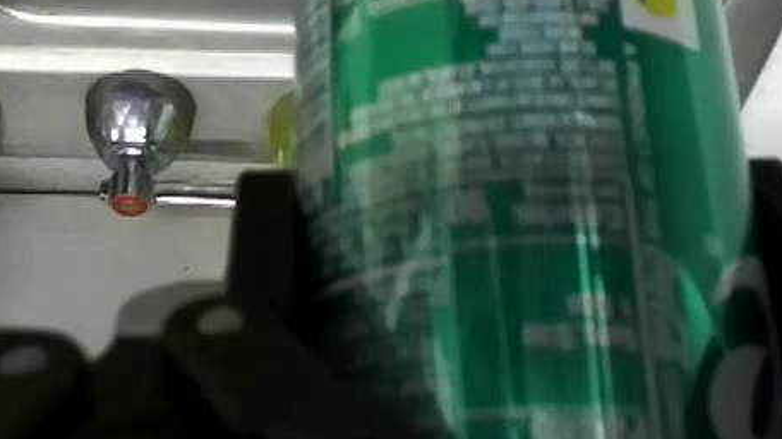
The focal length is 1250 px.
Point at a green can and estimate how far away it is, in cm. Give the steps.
Position in the image: (523, 170)
Edges: (305, 200), (739, 133)
Apparent span = √((739 - 305)² + (200 - 133)²) = 439 px
Actual span ≈ 5.1 cm
Distance = focal length · actual span / apparent span = 1250 · 5.1 / 439 = 14.5 cm
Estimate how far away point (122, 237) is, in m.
0.70
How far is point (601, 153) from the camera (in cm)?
13.5
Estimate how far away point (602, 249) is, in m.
0.13
